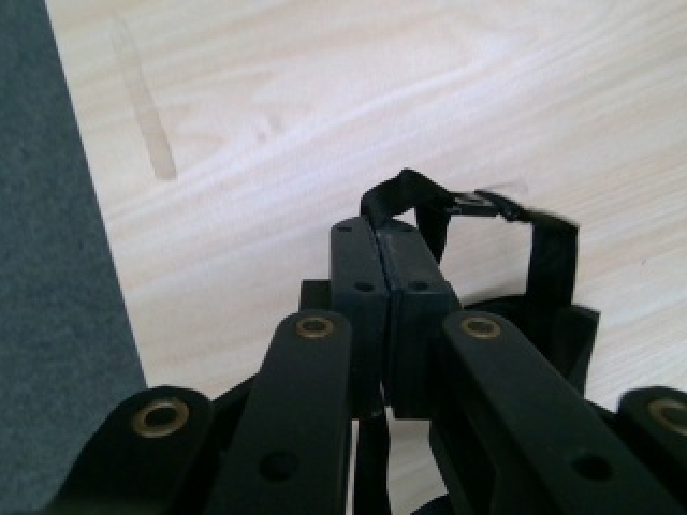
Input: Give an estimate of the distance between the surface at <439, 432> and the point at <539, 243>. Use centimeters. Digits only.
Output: 12.6
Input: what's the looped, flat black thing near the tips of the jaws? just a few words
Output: a black strap with a buckle
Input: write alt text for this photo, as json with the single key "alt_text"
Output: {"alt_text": "a black robot gripper with its jaws together over a pale wood-grain surface, with a looped black strap by its tips"}
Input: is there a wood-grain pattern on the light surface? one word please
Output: yes
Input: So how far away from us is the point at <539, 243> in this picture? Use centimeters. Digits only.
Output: 18.7
